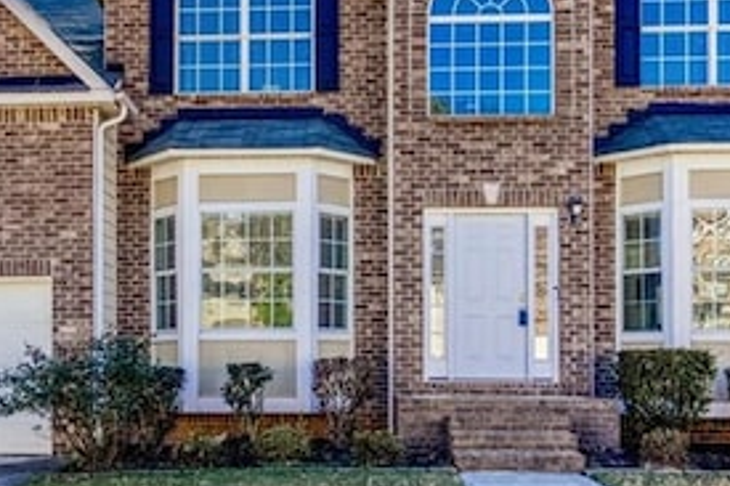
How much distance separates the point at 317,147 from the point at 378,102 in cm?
146

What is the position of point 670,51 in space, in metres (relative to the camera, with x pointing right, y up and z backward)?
(3.73, 2.37, -15.26)

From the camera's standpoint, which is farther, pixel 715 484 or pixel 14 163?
pixel 14 163

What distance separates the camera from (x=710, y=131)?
14398 mm

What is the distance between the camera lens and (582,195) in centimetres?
1402

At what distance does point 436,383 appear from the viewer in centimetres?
1401

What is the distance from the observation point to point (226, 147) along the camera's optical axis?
13835mm

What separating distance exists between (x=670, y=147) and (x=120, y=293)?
6663 mm

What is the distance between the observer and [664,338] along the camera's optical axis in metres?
14.5

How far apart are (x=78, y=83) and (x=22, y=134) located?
866 mm

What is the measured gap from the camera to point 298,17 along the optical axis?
592 inches

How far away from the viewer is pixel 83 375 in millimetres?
12195

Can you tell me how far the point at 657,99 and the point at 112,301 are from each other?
7069mm

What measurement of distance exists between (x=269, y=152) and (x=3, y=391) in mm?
4102

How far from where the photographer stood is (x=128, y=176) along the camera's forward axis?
14.7 m

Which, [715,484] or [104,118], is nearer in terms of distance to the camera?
[715,484]

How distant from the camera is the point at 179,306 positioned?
1407cm

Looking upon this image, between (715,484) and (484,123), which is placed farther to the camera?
(484,123)

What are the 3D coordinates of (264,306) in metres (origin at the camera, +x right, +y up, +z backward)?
(-1.18, -0.74, -14.09)

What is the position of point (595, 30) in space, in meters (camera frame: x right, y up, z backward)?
(2.82, 2.62, -15.16)

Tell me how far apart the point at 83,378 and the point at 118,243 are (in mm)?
2764
